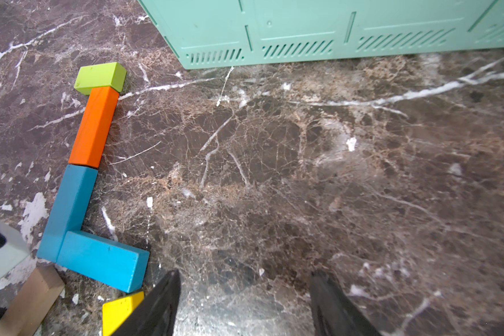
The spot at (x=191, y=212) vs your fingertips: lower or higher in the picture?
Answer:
In the picture, the spot at (x=191, y=212) appears higher than the fingertips.
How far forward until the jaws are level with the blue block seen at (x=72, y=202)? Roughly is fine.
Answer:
Estimated 10 centimeters.
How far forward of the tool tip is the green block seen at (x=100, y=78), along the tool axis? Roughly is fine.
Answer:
19 centimeters from the fingertips.
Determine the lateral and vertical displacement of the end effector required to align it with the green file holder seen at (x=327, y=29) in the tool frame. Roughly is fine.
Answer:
Adjust 6 centimeters to the right and 11 centimeters up.
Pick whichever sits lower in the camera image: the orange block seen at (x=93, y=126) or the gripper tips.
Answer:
The gripper tips are lower in the camera image.
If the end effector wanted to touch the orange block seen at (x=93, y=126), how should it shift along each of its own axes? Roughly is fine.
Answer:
To get to the orange block seen at (x=93, y=126): 17 centimeters to the left, 3 centimeters up and 15 centimeters forward.
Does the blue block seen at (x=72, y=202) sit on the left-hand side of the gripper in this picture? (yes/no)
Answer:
Yes.
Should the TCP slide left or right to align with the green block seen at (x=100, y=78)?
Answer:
Left!
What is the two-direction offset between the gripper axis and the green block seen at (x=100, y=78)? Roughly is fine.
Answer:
In the tool frame, pointing the fingers straight at the green block seen at (x=100, y=78) calls for a shift of 17 centimeters to the left and 8 centimeters up.
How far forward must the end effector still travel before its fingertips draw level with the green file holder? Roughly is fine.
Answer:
Around 12 centimeters forward.
